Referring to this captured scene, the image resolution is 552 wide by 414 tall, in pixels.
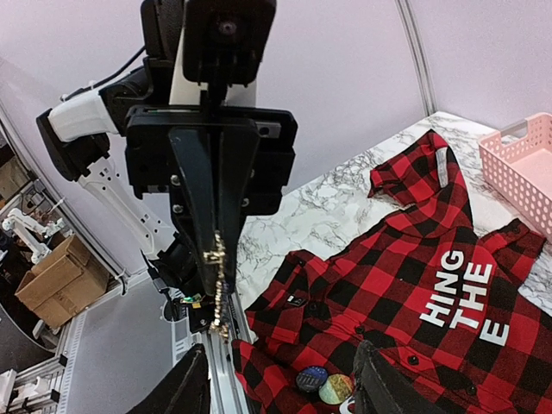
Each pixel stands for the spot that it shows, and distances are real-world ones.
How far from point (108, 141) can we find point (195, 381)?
456 millimetres

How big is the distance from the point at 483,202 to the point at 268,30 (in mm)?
499

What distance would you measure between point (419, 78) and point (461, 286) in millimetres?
655

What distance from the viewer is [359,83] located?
0.697 meters

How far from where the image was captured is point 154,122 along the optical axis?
0.452 feet

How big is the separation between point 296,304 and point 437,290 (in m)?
0.215

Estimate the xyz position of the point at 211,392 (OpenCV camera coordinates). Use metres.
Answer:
(-0.103, 0.293, 0.391)

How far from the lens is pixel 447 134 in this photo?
25.16 inches

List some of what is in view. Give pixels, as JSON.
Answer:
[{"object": "gold brooch", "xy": [219, 297]}]

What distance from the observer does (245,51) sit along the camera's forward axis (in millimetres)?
112

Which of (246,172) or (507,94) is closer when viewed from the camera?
(246,172)

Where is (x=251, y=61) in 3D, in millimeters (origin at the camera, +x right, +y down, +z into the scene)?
(-11, -63, 118)

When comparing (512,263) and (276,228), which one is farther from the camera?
(276,228)

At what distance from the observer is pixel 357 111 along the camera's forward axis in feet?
2.401

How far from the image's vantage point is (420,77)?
728 mm

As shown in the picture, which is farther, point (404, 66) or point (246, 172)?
point (404, 66)

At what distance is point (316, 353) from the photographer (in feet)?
1.170

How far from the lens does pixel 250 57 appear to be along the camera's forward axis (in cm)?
11.6
